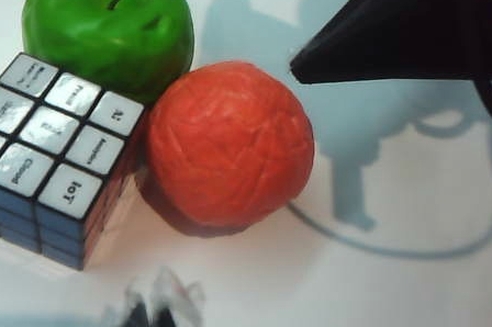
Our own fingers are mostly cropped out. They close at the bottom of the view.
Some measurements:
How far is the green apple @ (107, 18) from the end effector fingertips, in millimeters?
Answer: ~139mm
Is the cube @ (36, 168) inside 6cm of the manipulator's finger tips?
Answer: no
